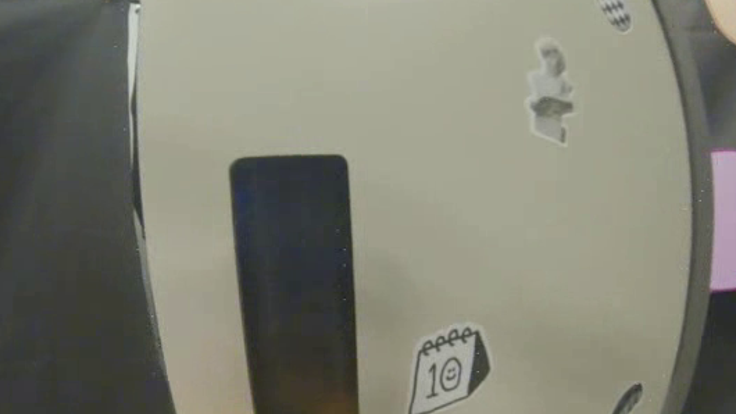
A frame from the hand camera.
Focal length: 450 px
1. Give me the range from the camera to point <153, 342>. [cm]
117.0 centimetres.
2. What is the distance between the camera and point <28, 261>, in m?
0.905 metres.
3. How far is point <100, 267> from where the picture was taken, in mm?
1075 millimetres.
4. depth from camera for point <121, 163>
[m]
1.171 metres.
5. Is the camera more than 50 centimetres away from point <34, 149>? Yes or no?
Yes.
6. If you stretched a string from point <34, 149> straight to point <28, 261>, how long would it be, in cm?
34.1 centimetres.
